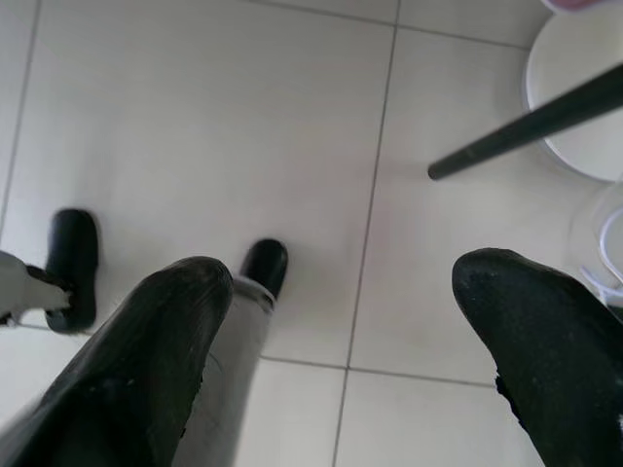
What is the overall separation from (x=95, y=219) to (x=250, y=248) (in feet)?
0.79

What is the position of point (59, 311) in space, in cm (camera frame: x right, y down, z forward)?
(-36.6, 12.3, 57.8)

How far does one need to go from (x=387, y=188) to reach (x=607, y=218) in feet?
1.18

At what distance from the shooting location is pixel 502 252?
0.09m

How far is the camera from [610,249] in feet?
2.03

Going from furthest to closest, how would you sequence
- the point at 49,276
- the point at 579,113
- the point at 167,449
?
the point at 49,276 > the point at 579,113 > the point at 167,449

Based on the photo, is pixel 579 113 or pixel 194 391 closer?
pixel 194 391

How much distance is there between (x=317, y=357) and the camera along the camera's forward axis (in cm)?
61.2

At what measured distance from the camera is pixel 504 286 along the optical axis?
80 mm

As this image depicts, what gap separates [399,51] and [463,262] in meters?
0.61

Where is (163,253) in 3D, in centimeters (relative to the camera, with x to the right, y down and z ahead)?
(-22.3, 3.9, 60.2)

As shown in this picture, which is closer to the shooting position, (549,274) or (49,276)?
(549,274)

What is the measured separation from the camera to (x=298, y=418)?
620 mm

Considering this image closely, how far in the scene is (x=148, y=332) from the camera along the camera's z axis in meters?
0.06

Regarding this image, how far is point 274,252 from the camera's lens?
597 mm

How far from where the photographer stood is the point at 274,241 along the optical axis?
60.5 cm

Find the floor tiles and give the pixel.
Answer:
[196, 117]

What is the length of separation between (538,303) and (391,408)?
0.63 m
